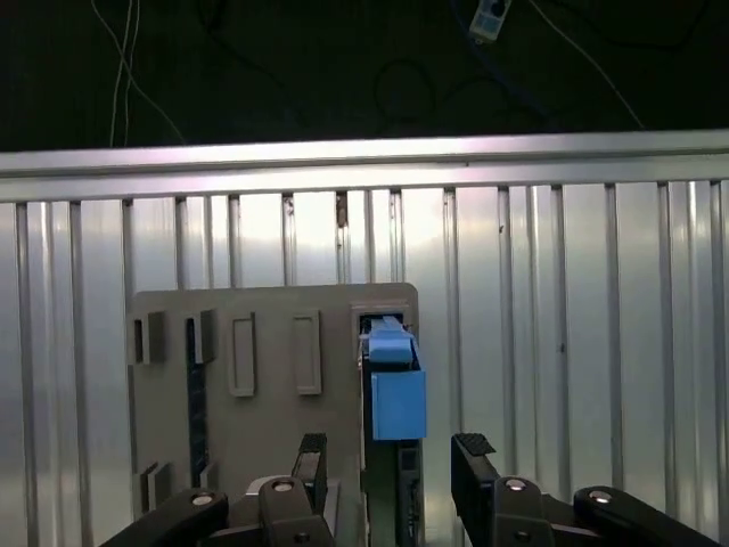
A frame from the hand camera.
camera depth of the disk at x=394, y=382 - 0.174 m.
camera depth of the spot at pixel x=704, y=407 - 0.331 m.
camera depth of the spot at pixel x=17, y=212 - 0.337 m.
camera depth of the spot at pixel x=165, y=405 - 0.327 m.
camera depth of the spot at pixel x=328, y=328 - 0.324 m.
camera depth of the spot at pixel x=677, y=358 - 0.331 m.
